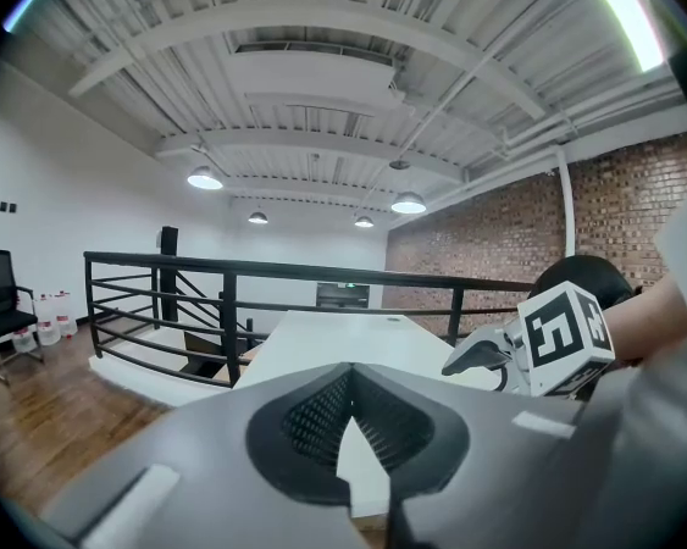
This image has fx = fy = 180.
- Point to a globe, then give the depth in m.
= can't see any globe
- Estimate the real-world distance between the spot at pixel <342, 325> and the black metal railing at <227, 289>. Measure in m. Round it. Leave out the unit.
= 0.7
